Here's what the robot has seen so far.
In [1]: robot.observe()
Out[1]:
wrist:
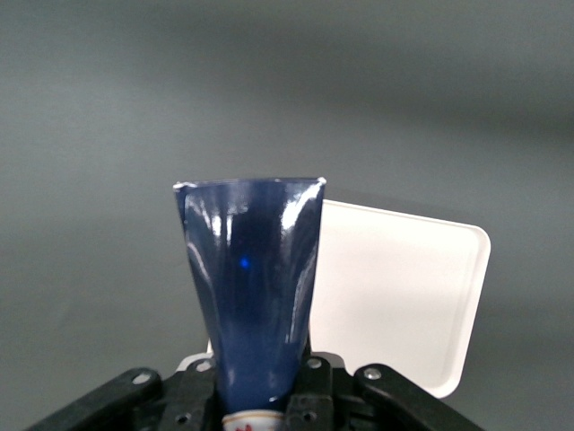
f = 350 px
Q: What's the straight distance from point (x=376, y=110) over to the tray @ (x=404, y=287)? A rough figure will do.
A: Roughly 24 centimeters in a straight line.
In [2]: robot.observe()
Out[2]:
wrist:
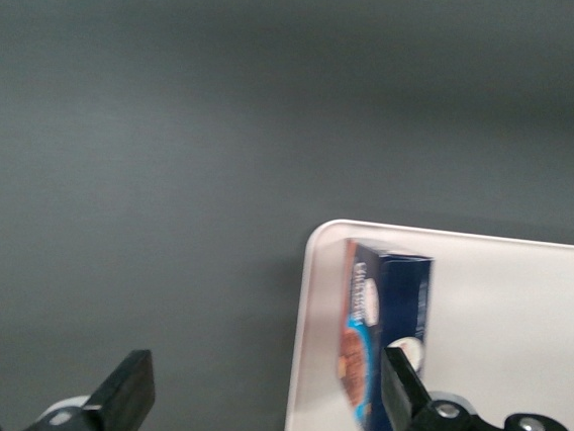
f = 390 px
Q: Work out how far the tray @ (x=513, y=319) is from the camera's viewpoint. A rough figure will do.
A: 45 centimeters or so.
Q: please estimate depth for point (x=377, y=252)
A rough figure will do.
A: Looks like 32 centimeters.
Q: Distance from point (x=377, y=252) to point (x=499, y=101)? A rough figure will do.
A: Around 26 centimeters, point to point.
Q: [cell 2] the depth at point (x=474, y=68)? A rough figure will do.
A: Roughly 44 centimeters from the viewpoint.
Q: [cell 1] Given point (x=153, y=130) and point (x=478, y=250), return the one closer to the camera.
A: Point (x=153, y=130), by the look of it.
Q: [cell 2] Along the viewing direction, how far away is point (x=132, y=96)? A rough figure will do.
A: 41 centimeters, roughly.
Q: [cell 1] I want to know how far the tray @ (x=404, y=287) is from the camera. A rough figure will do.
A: Looks like 48 centimeters.
